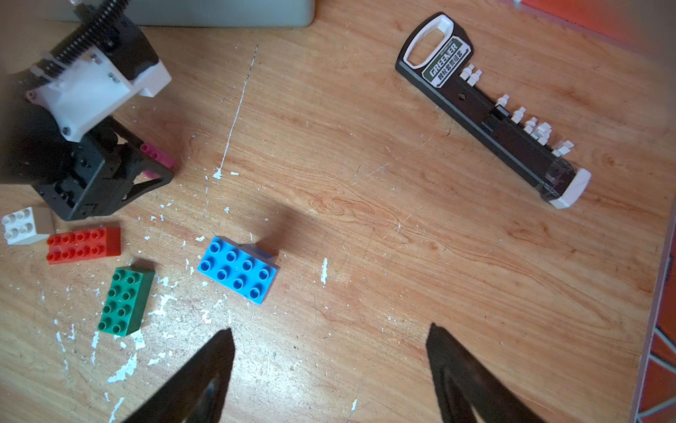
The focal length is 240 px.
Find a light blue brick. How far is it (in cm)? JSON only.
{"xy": [243, 268], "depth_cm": 20.3}
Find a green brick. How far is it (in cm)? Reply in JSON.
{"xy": [132, 279], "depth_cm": 26.1}
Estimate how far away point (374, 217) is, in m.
0.29
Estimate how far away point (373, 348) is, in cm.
27.1
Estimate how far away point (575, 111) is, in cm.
31.1
